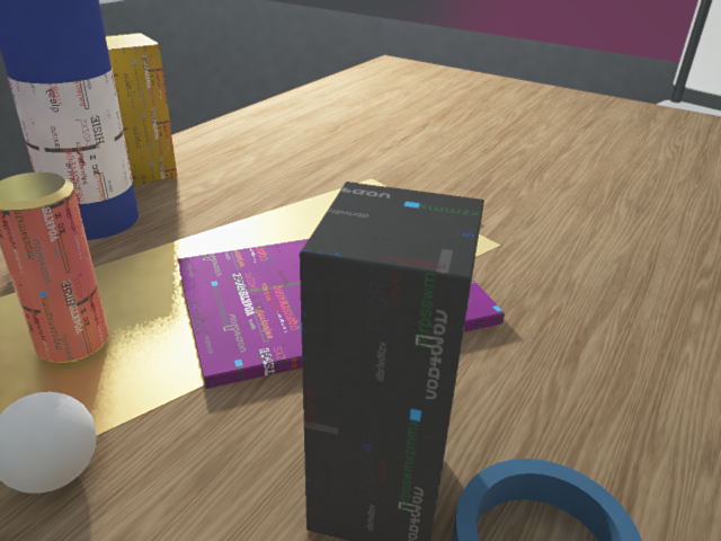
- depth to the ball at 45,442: 33.2 cm
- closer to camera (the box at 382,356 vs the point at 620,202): the box at 382,356
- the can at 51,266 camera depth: 40.8 cm
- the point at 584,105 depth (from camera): 103.9 cm
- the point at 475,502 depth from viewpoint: 33.6 cm
